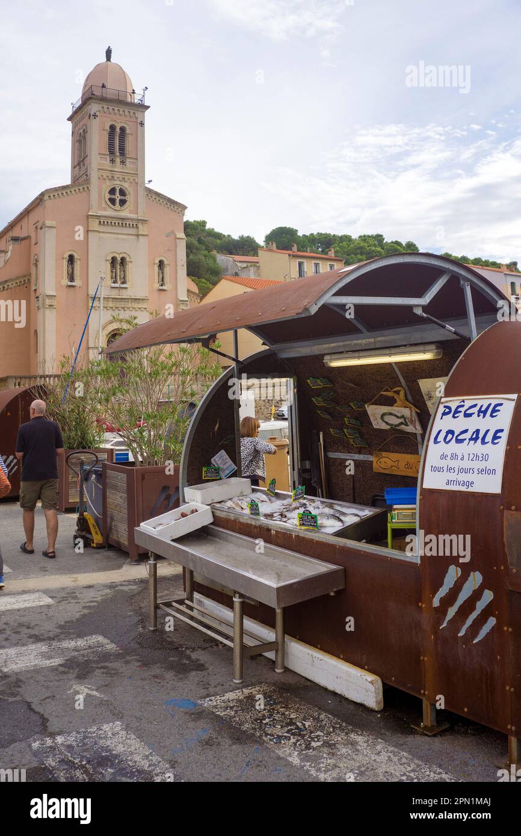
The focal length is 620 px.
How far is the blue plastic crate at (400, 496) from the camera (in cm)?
511.3
